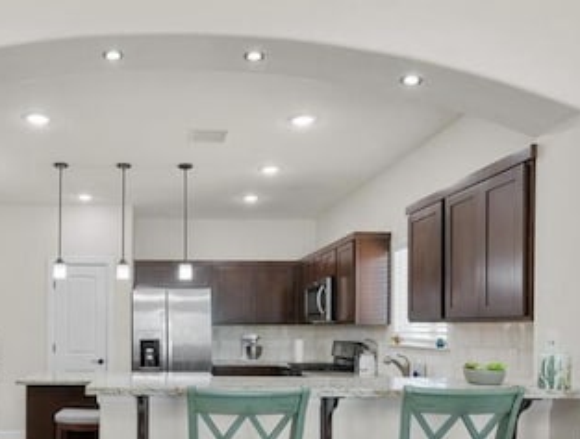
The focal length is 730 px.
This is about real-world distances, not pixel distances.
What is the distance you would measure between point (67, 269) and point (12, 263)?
2.07ft

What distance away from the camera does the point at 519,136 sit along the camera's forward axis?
13.5 feet

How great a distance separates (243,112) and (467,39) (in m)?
1.87

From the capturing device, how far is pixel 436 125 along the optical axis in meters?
4.98

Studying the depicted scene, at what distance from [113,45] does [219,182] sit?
154 inches

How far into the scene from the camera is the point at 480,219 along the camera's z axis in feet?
12.8

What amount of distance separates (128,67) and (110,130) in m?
1.84

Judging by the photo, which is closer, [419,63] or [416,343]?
[419,63]

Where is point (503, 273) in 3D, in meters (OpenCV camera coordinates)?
(1.01, 0.27, 3.64)

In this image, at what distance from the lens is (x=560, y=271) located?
128 inches

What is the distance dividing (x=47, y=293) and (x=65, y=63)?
520cm

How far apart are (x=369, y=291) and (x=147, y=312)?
8.71 feet

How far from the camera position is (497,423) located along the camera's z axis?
108 inches

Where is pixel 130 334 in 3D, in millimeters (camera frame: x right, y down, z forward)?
(-1782, 1282, 7907)

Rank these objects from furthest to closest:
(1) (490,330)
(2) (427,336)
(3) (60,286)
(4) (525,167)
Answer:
(3) (60,286) > (2) (427,336) > (1) (490,330) > (4) (525,167)

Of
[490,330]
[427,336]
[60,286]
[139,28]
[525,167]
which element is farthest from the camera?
[60,286]

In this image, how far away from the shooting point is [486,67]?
3049 mm

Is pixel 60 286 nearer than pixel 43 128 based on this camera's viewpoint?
No

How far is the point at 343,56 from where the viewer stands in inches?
121

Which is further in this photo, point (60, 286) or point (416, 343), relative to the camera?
point (60, 286)

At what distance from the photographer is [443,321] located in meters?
4.37

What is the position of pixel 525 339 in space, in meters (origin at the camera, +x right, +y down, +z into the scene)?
(1.25, 0.65, 4.05)

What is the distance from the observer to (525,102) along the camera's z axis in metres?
3.18
